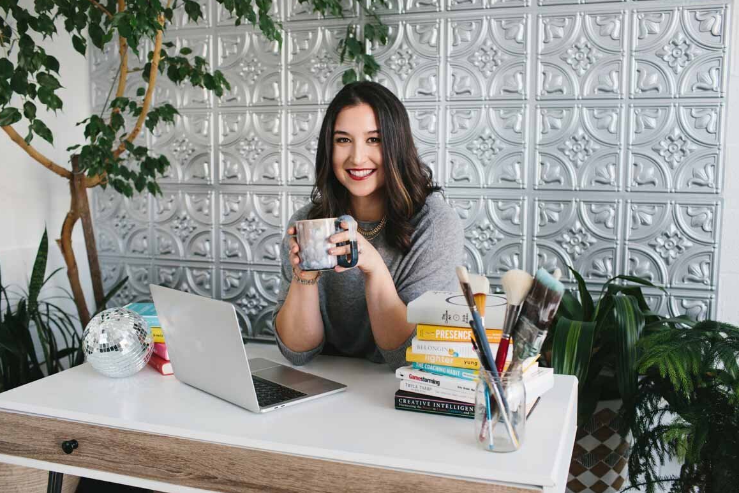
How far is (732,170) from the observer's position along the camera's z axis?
8.20 feet

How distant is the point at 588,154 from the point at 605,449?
1.13m

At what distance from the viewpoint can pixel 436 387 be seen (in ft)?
4.22

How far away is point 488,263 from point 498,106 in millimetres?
652

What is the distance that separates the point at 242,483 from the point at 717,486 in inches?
51.5

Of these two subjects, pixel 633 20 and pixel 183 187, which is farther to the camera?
pixel 183 187

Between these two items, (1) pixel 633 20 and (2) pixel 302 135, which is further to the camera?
(2) pixel 302 135

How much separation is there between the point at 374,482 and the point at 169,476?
0.43 meters

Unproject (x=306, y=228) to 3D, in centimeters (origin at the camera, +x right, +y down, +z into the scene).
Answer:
(-13, -4, 134)

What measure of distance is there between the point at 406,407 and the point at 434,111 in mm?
1771

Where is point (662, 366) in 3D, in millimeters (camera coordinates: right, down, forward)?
(802, 329, 1809)

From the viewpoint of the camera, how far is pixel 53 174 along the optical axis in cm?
316

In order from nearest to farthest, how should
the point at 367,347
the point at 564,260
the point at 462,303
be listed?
the point at 462,303
the point at 367,347
the point at 564,260

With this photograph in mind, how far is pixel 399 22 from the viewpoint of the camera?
2.83 meters

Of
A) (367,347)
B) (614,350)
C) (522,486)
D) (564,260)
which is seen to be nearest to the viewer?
(522,486)

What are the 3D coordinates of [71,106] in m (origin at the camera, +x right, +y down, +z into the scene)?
(-1.46, -0.69, 3.26)

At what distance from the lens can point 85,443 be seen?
4.37ft

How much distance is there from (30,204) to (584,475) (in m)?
2.62

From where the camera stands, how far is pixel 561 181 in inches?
106

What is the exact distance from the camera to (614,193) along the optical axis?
2.63 meters

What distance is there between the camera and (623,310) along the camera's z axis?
2.20 m

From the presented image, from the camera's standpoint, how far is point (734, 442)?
176 centimetres

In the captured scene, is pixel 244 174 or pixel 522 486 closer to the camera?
pixel 522 486
